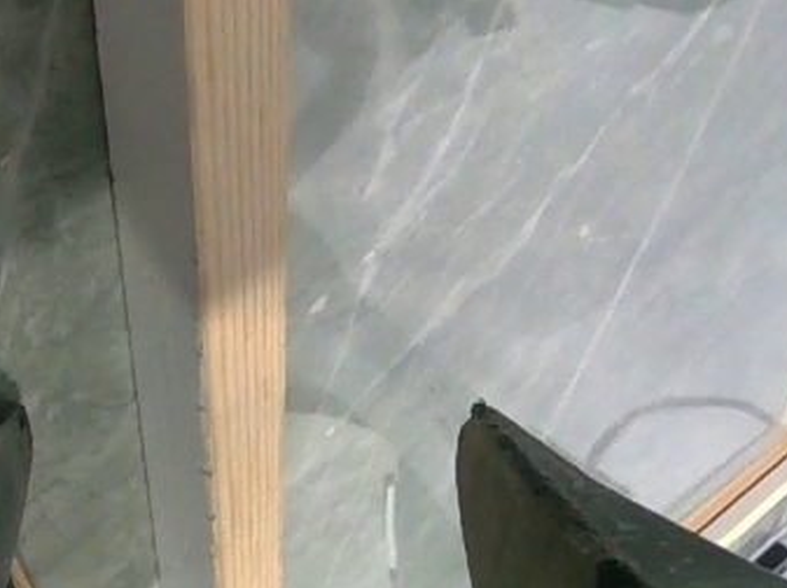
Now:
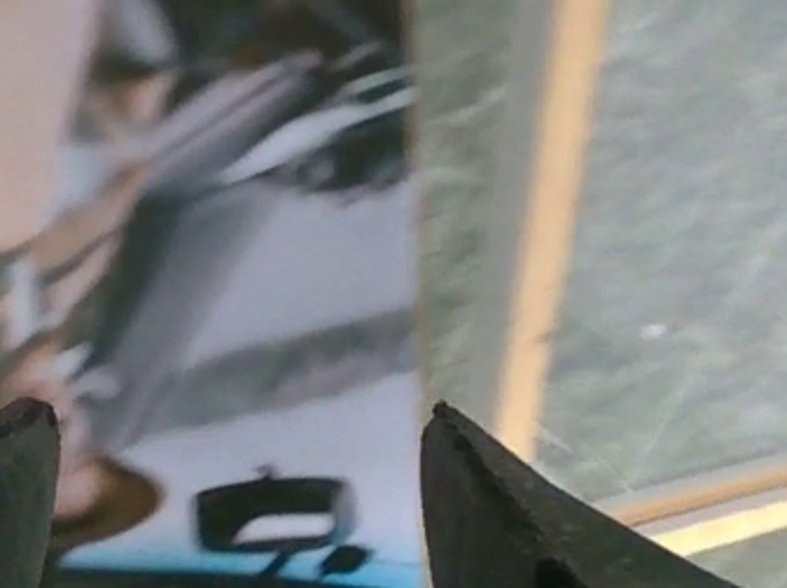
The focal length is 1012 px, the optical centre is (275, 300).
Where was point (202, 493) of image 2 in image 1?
out of view
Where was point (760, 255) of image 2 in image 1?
hidden
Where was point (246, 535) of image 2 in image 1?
out of view
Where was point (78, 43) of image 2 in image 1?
out of view
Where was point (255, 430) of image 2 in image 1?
out of view
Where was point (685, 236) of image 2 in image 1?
[420, 548]
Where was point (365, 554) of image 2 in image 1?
out of view
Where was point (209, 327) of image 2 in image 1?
out of view
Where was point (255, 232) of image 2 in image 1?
out of view
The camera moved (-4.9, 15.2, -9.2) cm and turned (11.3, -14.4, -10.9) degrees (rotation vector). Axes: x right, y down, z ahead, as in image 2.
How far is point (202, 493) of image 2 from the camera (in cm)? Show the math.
Same point in image 1: out of view, so can't triangulate
Estimated depth ≈ 30.5 cm
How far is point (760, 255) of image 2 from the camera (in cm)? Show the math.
Same point in image 1: hidden, so can't triangulate
Estimated depth ≈ 34.7 cm
